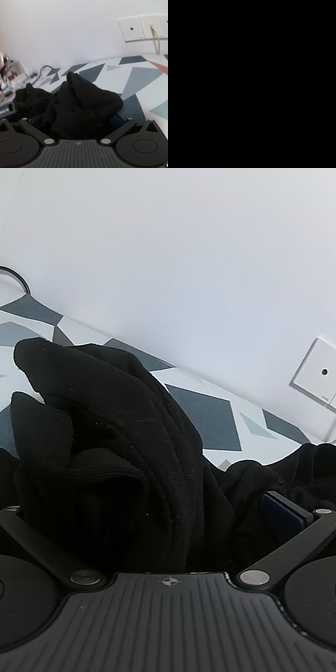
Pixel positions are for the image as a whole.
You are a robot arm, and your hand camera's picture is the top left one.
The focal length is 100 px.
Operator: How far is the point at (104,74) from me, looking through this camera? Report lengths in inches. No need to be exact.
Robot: 11 inches
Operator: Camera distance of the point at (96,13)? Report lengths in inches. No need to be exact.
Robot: 12 inches
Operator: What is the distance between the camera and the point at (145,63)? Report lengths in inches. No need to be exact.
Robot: 10 inches
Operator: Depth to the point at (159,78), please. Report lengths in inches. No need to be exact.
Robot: 7 inches
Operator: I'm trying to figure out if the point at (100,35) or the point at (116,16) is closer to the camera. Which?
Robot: the point at (116,16)
